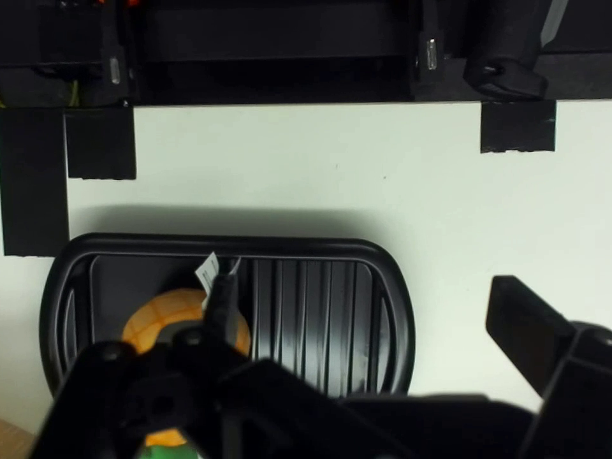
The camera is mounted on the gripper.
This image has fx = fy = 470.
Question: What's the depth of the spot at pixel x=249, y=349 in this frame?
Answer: The camera is 33 cm from the spot at pixel x=249, y=349.

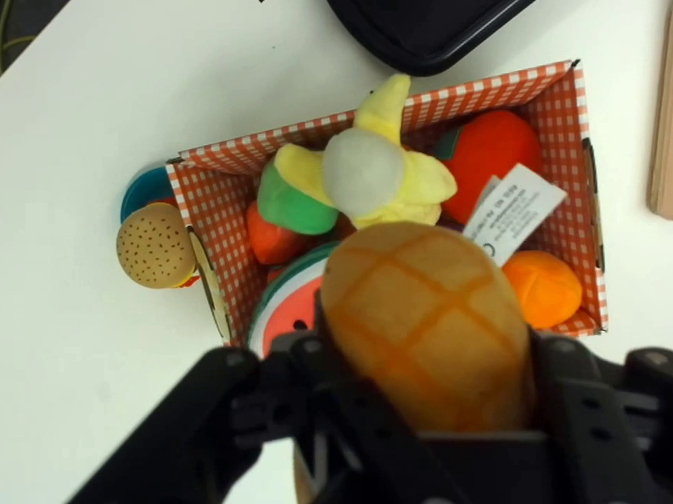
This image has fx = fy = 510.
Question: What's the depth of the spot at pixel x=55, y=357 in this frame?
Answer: The camera is 50 cm from the spot at pixel x=55, y=357.

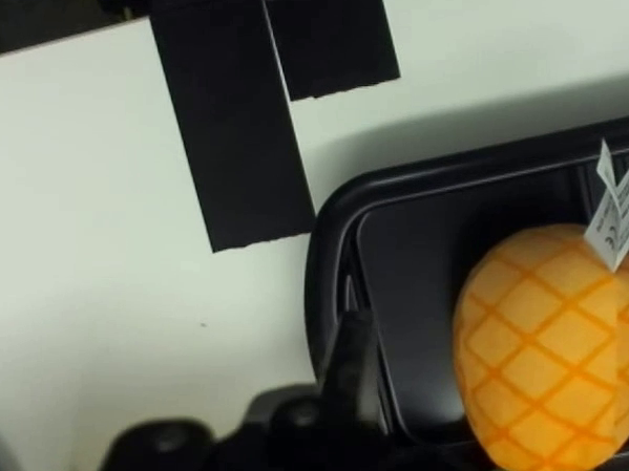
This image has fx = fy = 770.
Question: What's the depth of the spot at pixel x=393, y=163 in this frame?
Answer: The camera is 35 cm from the spot at pixel x=393, y=163.

